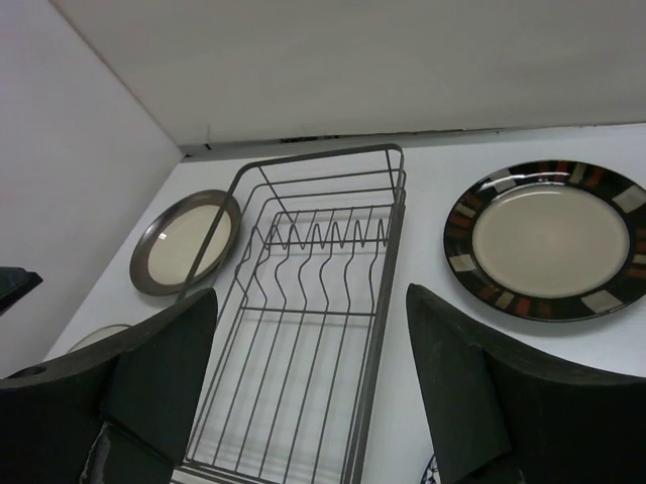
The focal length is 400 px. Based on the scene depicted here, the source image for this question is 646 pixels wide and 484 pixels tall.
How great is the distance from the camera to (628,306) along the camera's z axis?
37.1cm

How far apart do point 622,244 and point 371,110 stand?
415 mm

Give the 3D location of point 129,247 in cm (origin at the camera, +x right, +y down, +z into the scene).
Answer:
(-38.1, 0.5, 77.6)

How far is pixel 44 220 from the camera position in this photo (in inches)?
27.54

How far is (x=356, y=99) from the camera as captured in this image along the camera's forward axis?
66.5 centimetres

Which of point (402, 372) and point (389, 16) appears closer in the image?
point (402, 372)

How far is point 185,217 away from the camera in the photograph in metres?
0.746

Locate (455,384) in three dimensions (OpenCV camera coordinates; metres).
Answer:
(0.031, 0.033, 0.093)

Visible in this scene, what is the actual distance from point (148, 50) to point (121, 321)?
0.484 metres

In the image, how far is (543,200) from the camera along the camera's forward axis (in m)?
0.488

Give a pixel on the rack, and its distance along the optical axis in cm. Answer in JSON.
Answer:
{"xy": [380, 303], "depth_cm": 43.4}

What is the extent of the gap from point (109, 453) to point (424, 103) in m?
0.644

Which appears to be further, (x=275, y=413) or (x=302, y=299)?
(x=302, y=299)

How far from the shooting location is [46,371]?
0.242 feet

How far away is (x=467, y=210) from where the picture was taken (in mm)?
508

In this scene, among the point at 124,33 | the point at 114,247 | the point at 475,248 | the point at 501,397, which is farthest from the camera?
the point at 114,247

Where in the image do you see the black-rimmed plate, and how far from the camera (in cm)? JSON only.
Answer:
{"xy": [550, 240], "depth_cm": 45.4}

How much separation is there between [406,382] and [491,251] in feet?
0.603

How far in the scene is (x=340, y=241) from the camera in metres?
0.562
